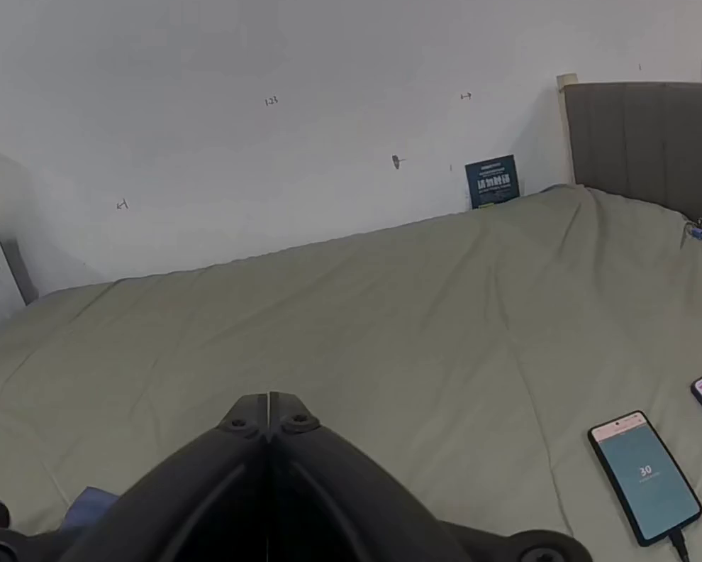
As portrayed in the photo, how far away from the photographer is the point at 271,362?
662 mm

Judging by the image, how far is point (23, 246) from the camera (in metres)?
1.331

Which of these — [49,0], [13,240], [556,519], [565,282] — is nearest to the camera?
[556,519]

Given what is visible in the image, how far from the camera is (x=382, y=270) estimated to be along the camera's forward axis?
924 millimetres

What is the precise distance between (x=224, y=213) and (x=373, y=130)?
0.565m

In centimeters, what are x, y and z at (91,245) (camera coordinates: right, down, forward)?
(-99.7, -11.6, 133.1)

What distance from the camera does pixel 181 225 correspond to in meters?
1.303

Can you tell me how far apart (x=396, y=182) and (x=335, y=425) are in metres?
0.918

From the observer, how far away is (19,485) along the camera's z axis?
0.417 m

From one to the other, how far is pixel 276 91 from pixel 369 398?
38.76 inches

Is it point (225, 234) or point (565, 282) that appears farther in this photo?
point (225, 234)

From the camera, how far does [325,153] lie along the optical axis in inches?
48.12

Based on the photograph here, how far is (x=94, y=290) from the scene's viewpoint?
1228mm

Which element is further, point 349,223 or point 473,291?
point 349,223

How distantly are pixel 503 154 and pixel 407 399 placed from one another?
99.3 cm

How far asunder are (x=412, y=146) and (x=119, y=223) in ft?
3.522

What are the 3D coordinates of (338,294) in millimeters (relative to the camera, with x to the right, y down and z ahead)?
(-25, 29, 853)

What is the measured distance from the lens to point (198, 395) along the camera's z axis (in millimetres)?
604

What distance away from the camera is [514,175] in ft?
4.135

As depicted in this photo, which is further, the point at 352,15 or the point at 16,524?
the point at 352,15

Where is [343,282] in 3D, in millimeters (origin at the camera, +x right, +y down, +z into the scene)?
(-16, 3, 915)

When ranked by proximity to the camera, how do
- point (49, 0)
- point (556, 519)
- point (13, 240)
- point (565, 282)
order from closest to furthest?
point (556, 519) → point (565, 282) → point (49, 0) → point (13, 240)

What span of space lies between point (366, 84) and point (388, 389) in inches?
37.32
